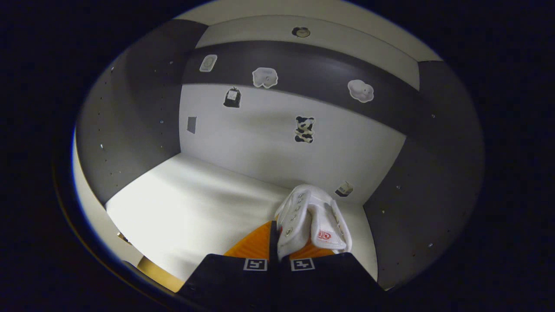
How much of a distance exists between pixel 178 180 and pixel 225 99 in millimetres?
213

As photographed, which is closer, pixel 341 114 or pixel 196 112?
pixel 341 114

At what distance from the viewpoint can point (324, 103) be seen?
202 mm

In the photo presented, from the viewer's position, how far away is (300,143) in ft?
0.797

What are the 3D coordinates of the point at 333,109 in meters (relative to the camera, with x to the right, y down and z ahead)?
(0.092, -0.094, 0.203)

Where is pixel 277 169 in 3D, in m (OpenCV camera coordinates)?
(0.000, 0.023, 0.278)

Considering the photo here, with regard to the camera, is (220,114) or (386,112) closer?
(386,112)

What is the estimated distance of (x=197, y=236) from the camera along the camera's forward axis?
0.146 metres

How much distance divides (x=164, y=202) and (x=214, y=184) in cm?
11.6

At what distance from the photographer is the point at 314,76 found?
7.23 inches

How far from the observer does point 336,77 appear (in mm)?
175

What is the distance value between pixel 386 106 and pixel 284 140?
208 millimetres

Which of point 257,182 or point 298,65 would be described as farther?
point 257,182

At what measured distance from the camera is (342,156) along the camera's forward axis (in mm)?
236

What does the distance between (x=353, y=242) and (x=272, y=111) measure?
0.305 metres

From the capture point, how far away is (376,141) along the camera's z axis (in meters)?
0.206

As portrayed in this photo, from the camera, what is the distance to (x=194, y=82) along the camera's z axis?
0.218 meters
